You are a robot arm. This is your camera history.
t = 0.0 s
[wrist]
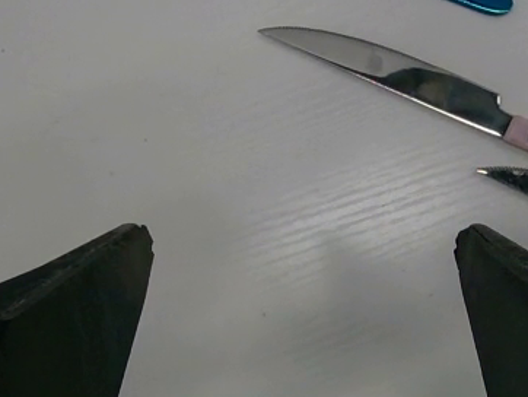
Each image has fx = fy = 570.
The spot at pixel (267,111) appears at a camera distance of 264 mm.
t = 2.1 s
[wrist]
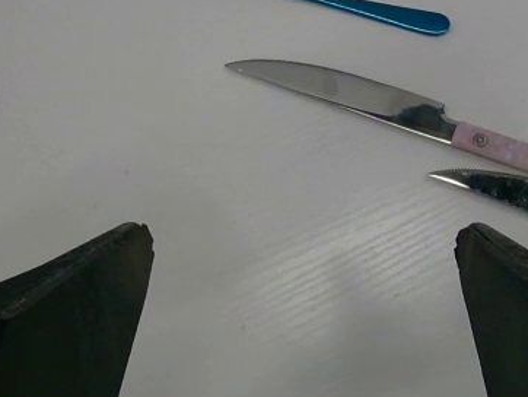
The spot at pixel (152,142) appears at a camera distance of 304 mm.
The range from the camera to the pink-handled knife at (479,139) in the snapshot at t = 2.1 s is 246 mm.
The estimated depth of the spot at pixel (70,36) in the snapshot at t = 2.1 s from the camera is 330 mm.
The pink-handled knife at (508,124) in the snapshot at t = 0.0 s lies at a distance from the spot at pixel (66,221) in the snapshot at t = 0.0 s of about 214 mm.
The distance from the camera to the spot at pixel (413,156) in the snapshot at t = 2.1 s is 259 mm.
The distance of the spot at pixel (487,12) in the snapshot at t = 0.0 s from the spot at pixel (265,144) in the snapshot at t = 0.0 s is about 114 mm.
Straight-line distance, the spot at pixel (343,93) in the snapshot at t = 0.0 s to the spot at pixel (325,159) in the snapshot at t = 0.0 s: 31 mm.
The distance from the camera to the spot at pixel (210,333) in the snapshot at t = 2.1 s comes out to 279 mm.
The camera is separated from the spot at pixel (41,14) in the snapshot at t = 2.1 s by 339 mm.
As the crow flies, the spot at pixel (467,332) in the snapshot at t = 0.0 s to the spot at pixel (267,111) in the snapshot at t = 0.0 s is 130 mm.
